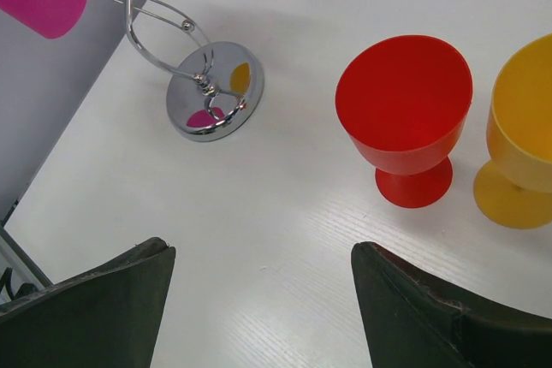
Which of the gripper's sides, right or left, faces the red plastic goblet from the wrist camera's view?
Right
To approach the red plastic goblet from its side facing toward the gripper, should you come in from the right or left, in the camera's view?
Left
